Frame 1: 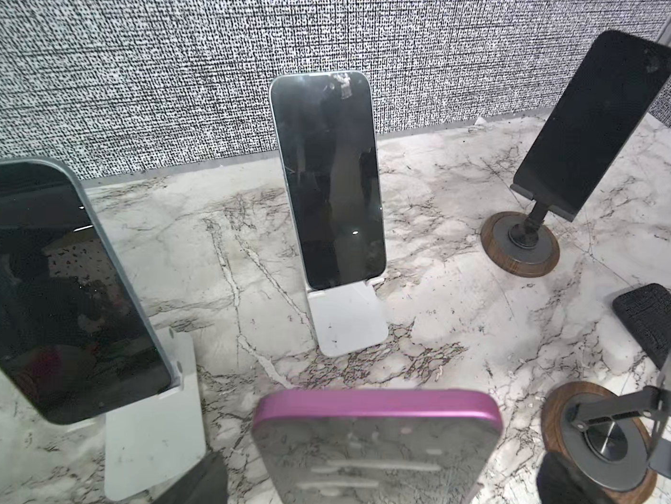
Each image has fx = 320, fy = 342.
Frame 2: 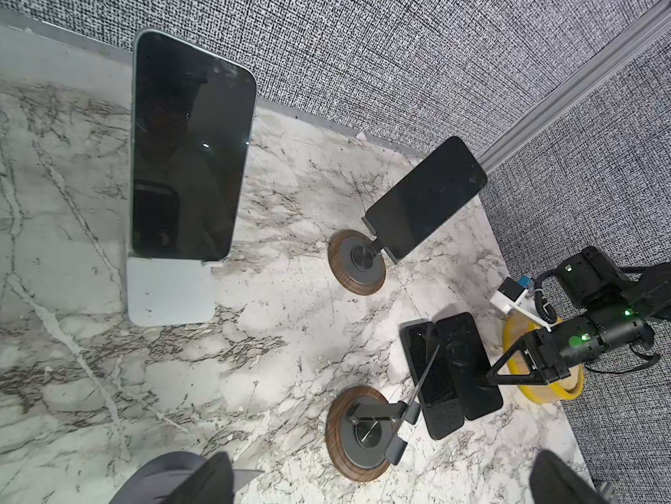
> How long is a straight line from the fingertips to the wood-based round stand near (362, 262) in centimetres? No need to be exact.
35 centimetres
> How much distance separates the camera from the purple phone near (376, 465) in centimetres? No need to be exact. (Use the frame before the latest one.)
10 centimetres
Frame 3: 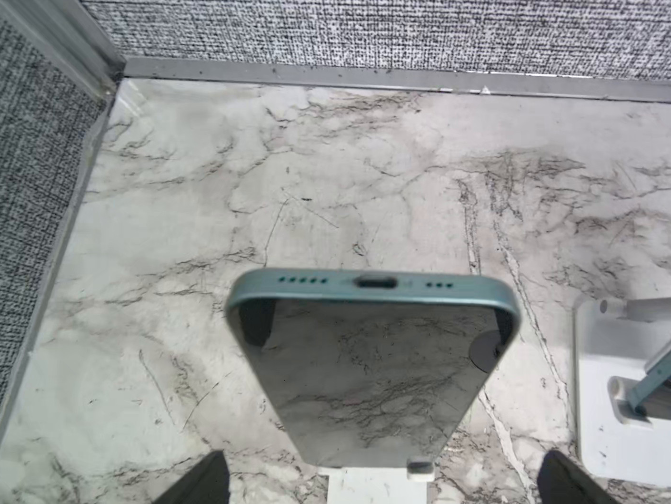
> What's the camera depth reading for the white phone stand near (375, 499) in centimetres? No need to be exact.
21 centimetres
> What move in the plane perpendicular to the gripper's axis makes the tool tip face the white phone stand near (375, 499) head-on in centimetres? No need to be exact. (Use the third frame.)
0 centimetres to the left, 12 centimetres down
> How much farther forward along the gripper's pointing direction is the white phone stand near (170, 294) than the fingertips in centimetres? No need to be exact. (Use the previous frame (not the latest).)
19 centimetres
